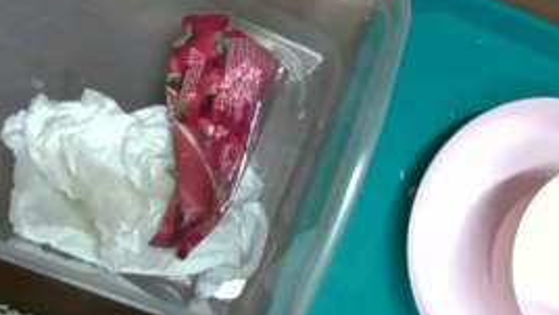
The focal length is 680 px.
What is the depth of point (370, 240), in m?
0.41
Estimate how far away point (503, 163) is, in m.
0.41
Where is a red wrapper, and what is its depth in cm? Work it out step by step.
Pixel: (222, 65)
Edge pixels: (162, 244), (236, 29)
Size in the image = √((236 − 162)² + (244 − 29)²) = 227 px
Physical size ≈ 12.1 cm
Depth = focal length × physical size ÷ size in the image = 680 × 12.1 ÷ 227 = 36.2 cm
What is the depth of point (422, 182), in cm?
39.7
